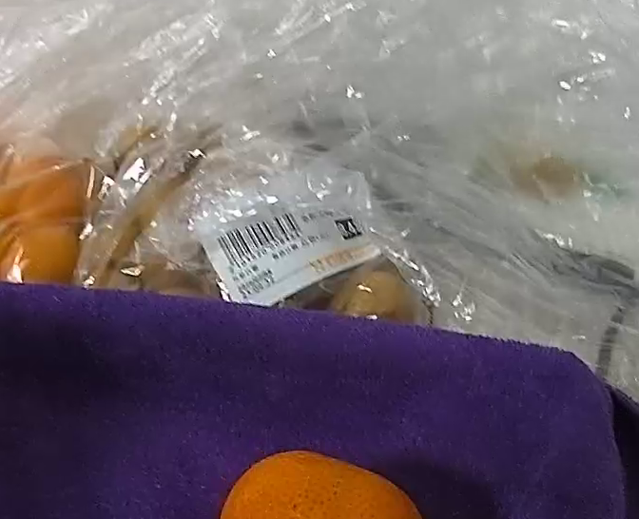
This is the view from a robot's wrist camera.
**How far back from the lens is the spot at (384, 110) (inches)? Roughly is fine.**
About 7in from the camera.

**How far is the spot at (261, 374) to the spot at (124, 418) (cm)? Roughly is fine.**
It comes to 5cm.

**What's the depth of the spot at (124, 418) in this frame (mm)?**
About 161mm from the camera.

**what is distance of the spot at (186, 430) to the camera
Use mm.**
Approximately 156mm.

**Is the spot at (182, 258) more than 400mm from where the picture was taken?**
Nope

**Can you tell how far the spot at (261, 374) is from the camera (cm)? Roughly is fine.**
15cm from the camera.

